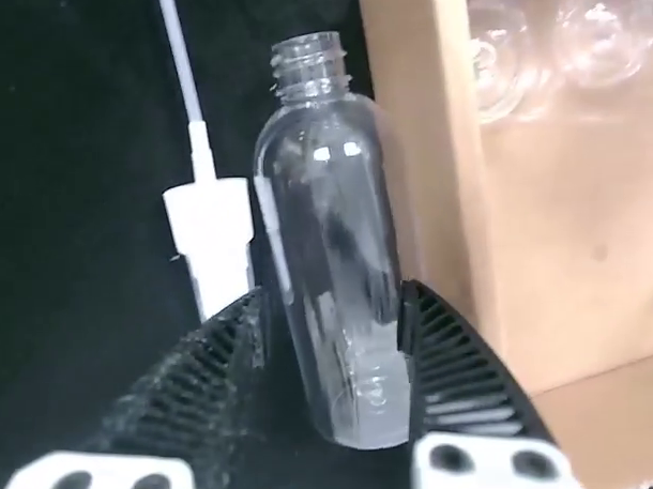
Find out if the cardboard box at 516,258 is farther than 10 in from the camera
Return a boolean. False
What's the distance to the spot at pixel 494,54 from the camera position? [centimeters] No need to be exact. 16 cm or so.
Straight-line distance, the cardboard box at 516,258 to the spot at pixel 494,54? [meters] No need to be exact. Best guess: 0.07 m.
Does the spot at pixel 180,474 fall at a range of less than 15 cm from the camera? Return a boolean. True
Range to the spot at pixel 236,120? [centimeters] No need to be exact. Roughly 14 cm from the viewpoint.
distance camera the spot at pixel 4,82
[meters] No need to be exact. Close to 0.13 m.
